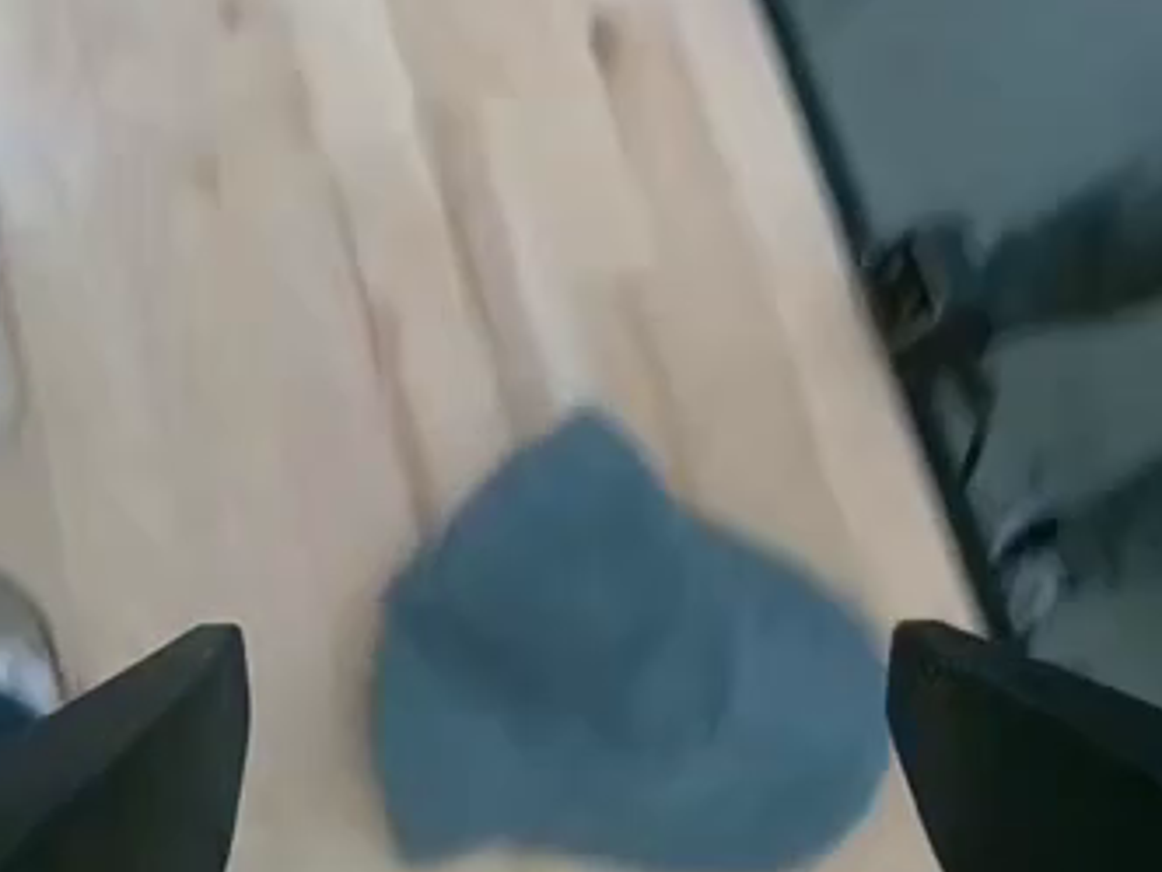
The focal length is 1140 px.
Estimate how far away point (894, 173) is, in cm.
159.5
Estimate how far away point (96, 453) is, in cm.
45.7
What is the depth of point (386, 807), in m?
0.438
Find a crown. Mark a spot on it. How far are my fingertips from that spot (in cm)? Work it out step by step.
Where the fingertips would meet: pixel (555, 658), depth ≈ 11.0 cm
Crown: pixel (624, 688), depth ≈ 42.2 cm
Ahead = object depth - fingertip depth = 42.2 - 11.0 = 31.2 cm
Right of the fingertips ≈ 5.5 cm
Down from the fingertips ≈ 6.6 cm
Straight-line distance = √(ahead² + right² + down²) = √(31.2² + 5.5² + 6.6²) = 32.4 cm
